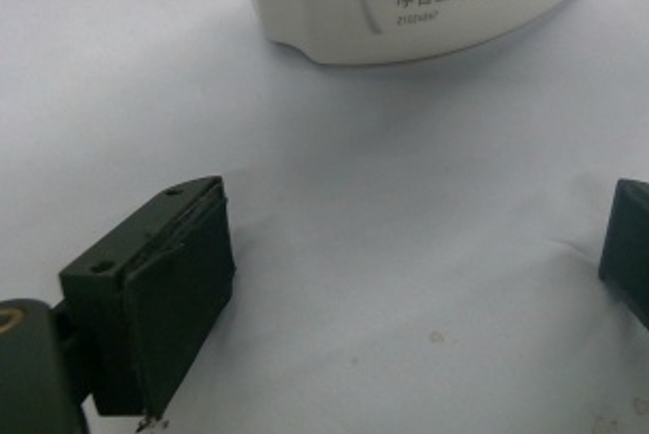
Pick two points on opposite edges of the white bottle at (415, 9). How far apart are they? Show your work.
Actual size: about 7.8 cm
Endpoints: (256, 9), (546, 9)
Size in the image = 546 - 256 = 290 px
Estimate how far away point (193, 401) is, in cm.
9.2
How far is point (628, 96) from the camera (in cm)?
12.3
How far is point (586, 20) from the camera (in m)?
0.134
